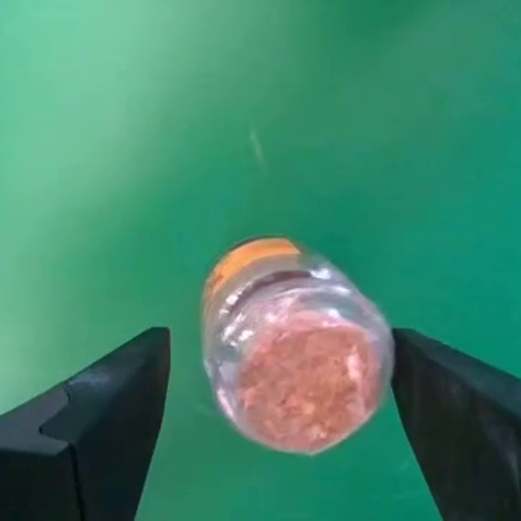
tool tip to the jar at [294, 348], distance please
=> It's 2.2 cm.
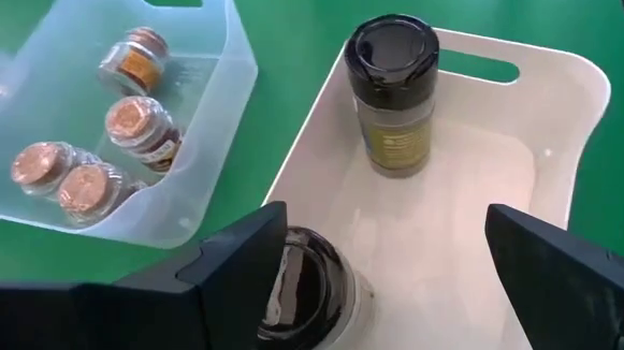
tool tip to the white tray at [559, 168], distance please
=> It's 14.4 cm.
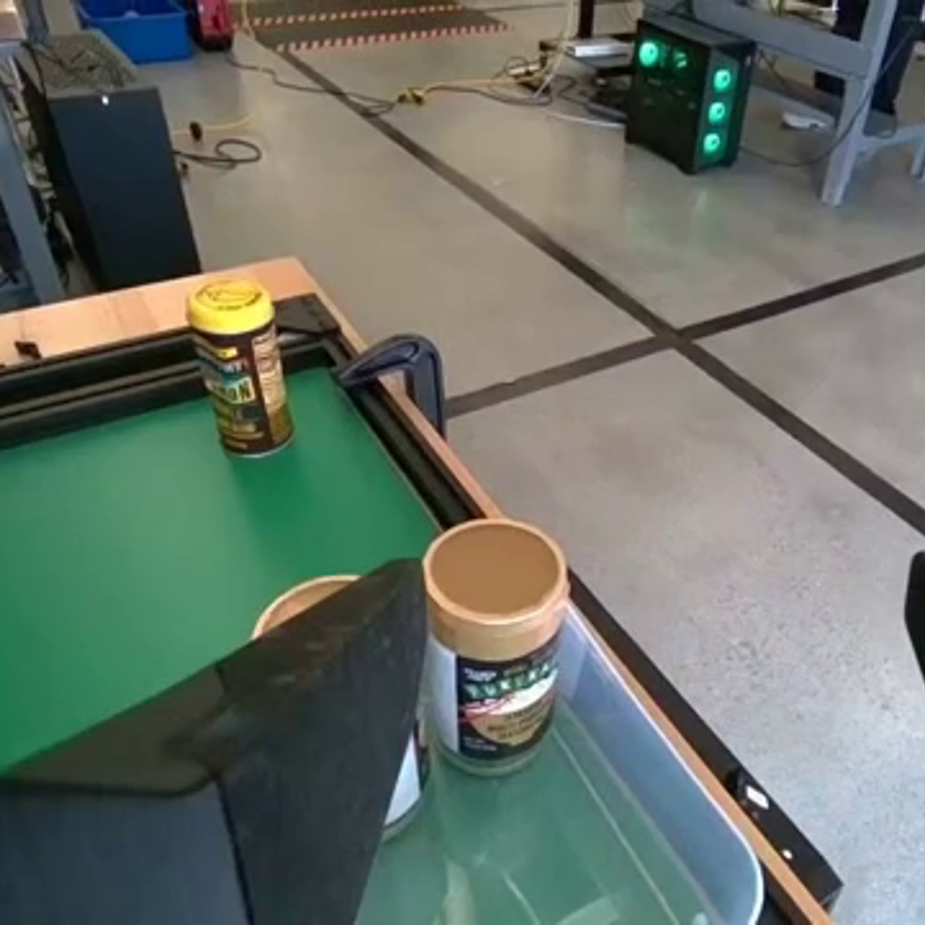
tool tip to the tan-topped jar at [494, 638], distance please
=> It's 22.7 cm.
